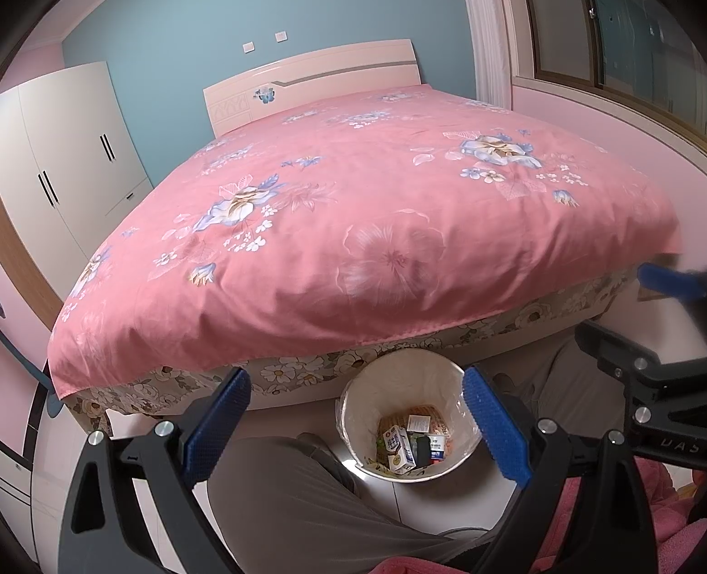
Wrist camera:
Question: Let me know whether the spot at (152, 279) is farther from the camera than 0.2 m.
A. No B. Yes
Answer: B. Yes

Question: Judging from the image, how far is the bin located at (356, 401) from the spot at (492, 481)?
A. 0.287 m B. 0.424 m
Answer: B. 0.424 m

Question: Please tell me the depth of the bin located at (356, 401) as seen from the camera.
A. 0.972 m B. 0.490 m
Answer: B. 0.490 m

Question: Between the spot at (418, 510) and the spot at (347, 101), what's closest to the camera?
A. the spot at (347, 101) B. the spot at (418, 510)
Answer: B. the spot at (418, 510)

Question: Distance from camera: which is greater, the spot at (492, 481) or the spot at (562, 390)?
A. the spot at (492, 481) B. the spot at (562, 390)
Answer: A. the spot at (492, 481)

